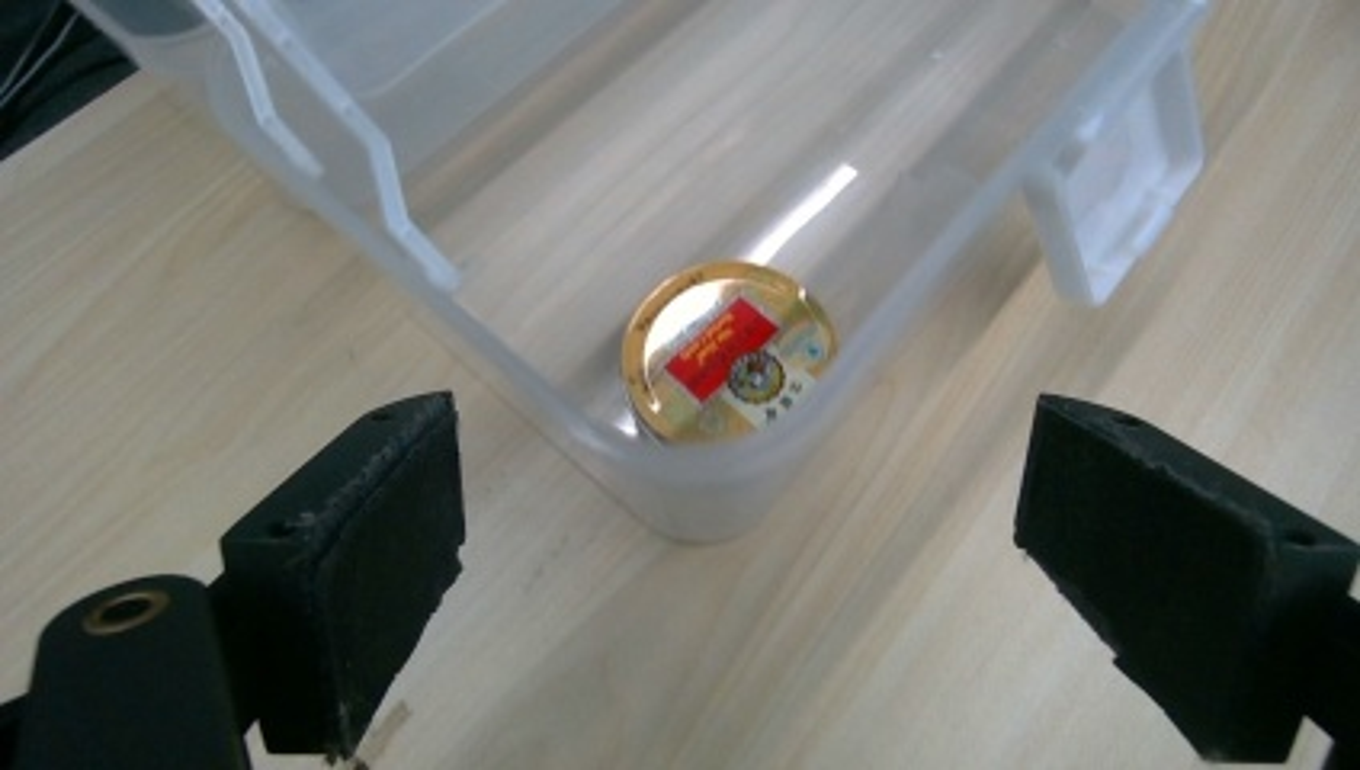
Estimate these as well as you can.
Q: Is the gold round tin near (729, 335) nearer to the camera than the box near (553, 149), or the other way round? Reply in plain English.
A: the gold round tin
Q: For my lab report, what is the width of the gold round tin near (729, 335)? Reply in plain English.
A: 0.071 m
